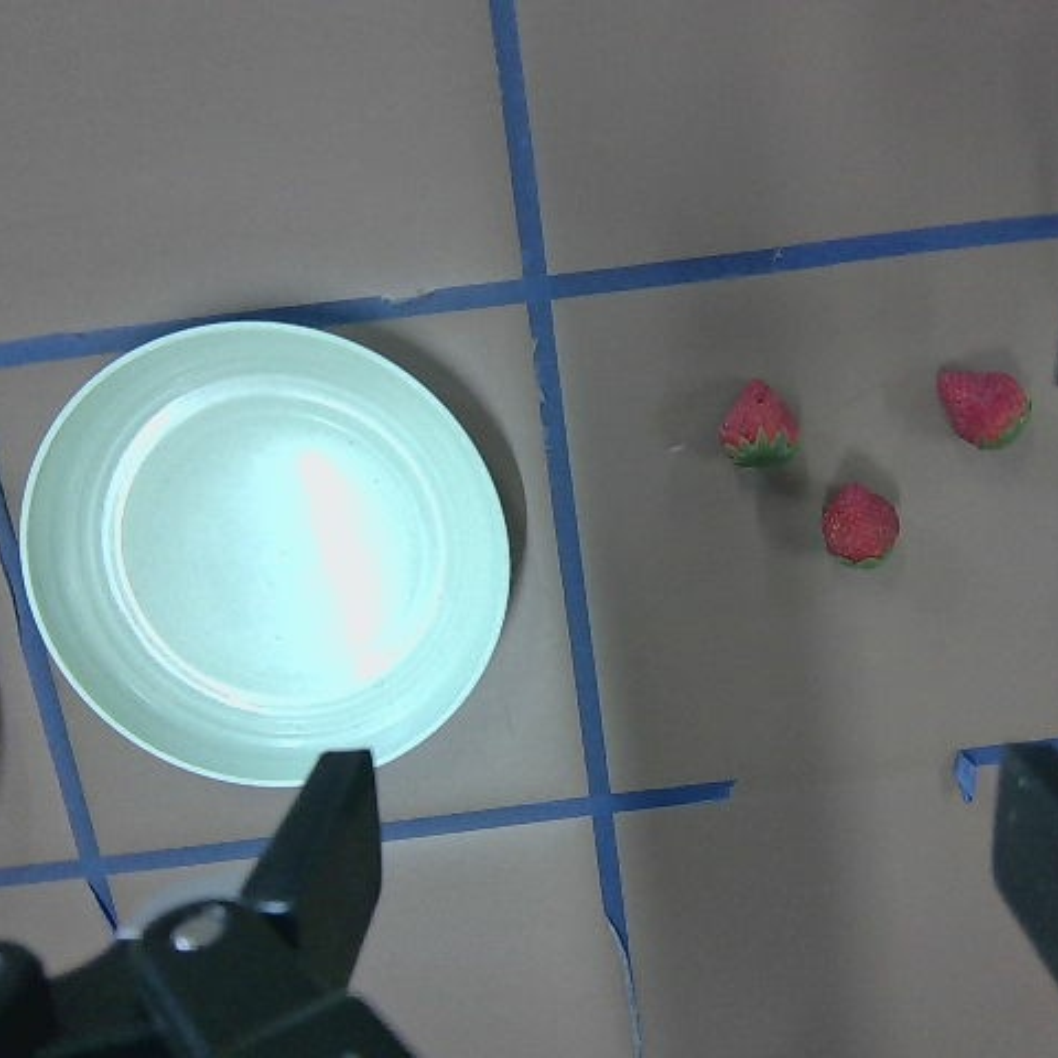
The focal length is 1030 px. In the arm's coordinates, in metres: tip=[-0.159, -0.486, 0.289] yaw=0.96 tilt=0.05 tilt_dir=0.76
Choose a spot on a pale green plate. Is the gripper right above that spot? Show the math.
Pale green plate: at (267, 541)
Where the gripper would land: (617, 470)
Error right in the picture ≈ -0.150 m
Error up in the picture ≈ -0.027 m
Picture right, in the arm's axes = (cos(yaw), sin(yaw)) = (cos(0.96), sin(0.96)) = (0.574, 0.819)
Picture up, in the arm's axes = (-sin(yaw), cos(yaw)) = (-0.819, 0.574)
Move = error right · picture right + error up · picture up = -0.150 · (0.574, 0.819) + (-0.027) · (-0.819, 0.574) = (-0.064, -0.138) m
Goal = tip + move = (-0.159, -0.486) + (-0.064, -0.138) = (-0.223, -0.624) m
Length of the move = √((-0.064)² + (-0.138)²) = 0.152 m
Lined up (within 0.02 m)? 0.152 ≥ 0.02, so no
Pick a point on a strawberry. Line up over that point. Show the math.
Strawberry: at (986, 402)
Where the gripper would land: (617, 470)
Error right in the picture ≈ 0.148 m
Error up in the picture ≈ 0.029 m
Picture right, in the arm's axes = (cos(yaw), sin(yaw)) = (cos(0.96), sin(0.96)) = (0.574, 0.819)
Picture up, in the arm's axes = (-sin(yaw), cos(yaw)) = (-0.819, 0.574)
Move = error right · picture right + error up · picture up = 0.148 · (0.574, 0.819) + 0.029 · (-0.819, 0.574) = (0.061, 0.138) m
Goal = tip + move = (-0.159, -0.486) + (0.061, 0.138) = (-0.098, -0.348) m
Length of the move = √(0.061² + 0.138²) = 0.151 m
Lined up before the move (within 0.02 m)? 0.151 ≥ 0.02, so no
